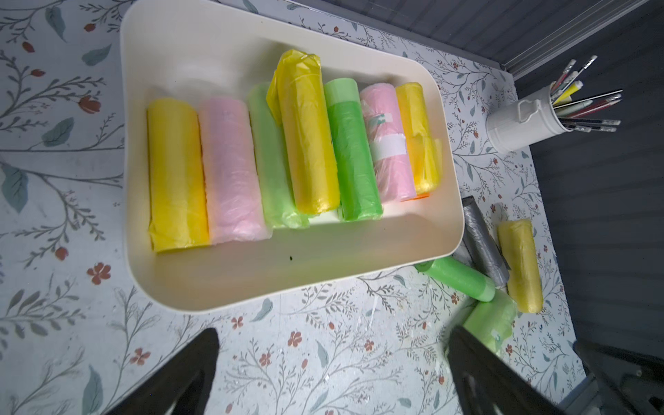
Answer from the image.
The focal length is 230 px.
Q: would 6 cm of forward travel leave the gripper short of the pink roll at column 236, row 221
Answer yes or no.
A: Yes.
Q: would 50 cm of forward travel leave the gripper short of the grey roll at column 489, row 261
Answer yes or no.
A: No.
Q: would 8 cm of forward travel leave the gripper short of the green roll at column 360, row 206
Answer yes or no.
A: Yes.
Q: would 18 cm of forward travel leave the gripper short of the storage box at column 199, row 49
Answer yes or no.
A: Yes.
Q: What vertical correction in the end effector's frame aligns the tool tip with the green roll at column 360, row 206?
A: 2 cm down.
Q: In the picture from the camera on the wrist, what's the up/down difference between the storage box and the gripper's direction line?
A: 12 cm up.
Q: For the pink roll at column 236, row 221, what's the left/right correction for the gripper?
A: 9 cm to the left.
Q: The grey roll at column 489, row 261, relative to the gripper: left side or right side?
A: Right.
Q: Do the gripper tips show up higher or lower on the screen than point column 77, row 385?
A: Higher.
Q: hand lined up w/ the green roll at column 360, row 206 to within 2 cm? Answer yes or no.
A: No.
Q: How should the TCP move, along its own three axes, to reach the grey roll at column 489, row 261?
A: 27 cm to the right, 16 cm down and 25 cm forward.
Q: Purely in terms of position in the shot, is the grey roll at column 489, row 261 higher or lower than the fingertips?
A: Higher.
